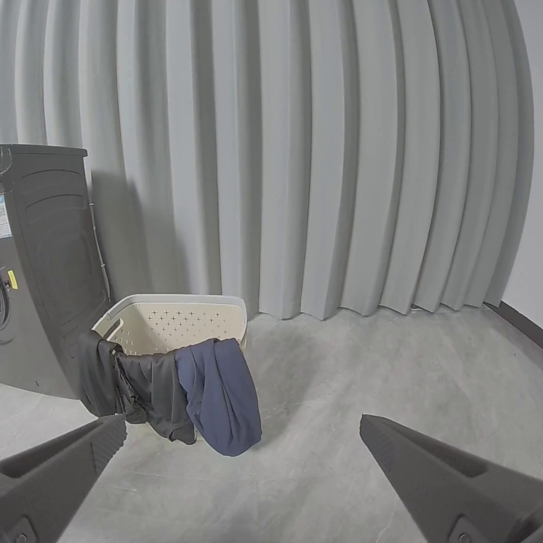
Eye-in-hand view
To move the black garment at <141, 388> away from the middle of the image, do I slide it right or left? Left.
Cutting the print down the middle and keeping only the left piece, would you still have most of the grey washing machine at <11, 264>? Yes.
